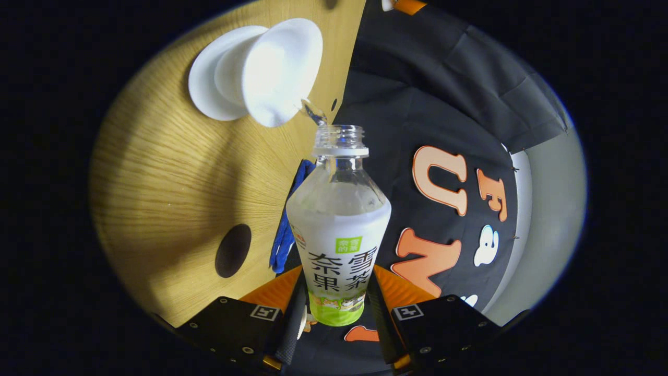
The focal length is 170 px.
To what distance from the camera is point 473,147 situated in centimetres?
56.8

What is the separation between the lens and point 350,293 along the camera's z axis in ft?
0.303

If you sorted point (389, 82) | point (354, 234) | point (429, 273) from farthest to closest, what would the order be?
point (389, 82), point (429, 273), point (354, 234)

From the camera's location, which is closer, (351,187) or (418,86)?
(351,187)

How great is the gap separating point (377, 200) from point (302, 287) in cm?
8.8

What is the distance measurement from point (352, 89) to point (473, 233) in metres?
0.814

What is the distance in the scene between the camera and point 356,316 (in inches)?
4.40

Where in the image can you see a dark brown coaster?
[233,250]

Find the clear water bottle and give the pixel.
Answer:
[338, 224]

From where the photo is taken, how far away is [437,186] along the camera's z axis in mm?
509

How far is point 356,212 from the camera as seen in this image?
0.069 m

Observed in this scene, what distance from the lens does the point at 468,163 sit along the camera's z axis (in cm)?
55.1

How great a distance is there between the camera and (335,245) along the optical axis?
2.80 inches

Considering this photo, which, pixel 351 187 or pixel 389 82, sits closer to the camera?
pixel 351 187

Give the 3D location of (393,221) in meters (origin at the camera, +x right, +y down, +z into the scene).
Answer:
(0.176, 0.099, 0.476)

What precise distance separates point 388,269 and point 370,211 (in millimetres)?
468

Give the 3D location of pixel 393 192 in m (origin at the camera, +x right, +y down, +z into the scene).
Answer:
(0.180, 0.000, 0.500)

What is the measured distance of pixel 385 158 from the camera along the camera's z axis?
522 millimetres

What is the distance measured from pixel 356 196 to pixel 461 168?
0.695 meters
